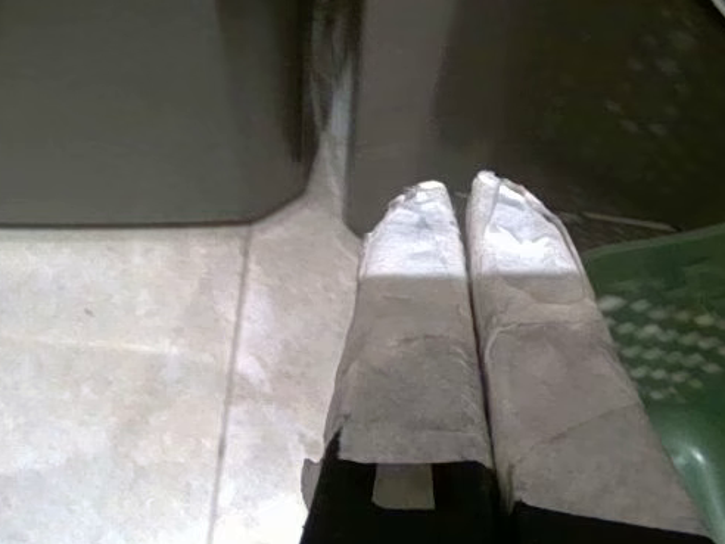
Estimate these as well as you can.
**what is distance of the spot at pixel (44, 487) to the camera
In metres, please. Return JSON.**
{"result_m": 0.674}

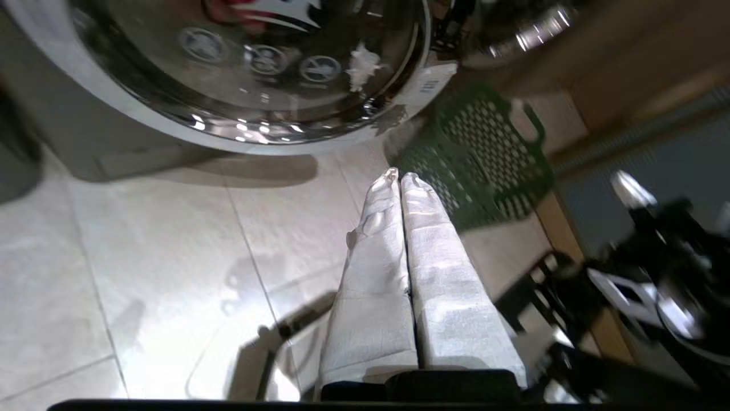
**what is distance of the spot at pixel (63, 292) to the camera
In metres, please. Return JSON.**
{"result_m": 0.813}

